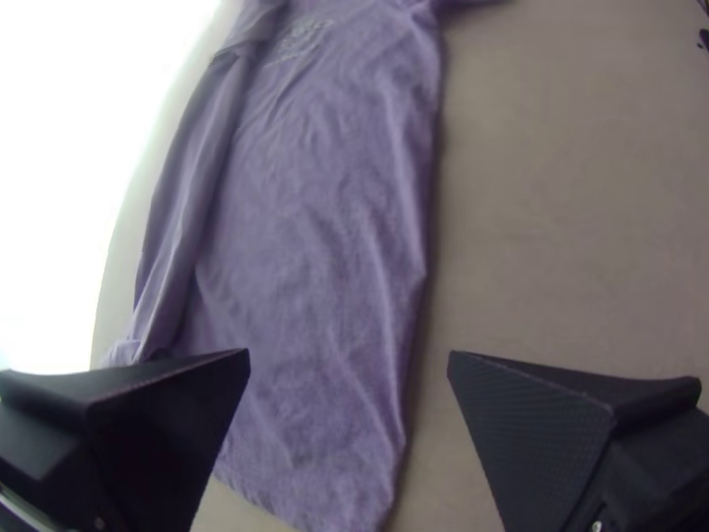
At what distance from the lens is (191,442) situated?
0.067 metres

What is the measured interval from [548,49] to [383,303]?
0.696ft

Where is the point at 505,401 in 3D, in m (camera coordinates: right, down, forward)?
(0.037, 0.033, 0.073)

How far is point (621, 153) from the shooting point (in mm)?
142

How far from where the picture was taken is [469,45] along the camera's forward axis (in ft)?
0.673

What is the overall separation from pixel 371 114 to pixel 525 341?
18.1cm

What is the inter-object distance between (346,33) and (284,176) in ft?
0.534

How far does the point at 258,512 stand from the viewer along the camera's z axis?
0.195m

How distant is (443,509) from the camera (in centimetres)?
14.4

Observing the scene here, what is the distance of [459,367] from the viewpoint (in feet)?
0.335

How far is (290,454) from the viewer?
19.5 cm

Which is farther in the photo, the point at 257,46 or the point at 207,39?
the point at 207,39

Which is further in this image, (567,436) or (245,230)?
(245,230)

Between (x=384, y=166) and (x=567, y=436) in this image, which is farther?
(x=384, y=166)

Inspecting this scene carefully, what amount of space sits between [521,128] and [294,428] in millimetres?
233

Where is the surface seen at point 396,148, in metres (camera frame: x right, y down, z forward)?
(0.027, -0.076, 0.210)

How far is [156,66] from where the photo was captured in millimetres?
530

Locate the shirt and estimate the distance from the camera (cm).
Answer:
(322, 228), 22.4 cm
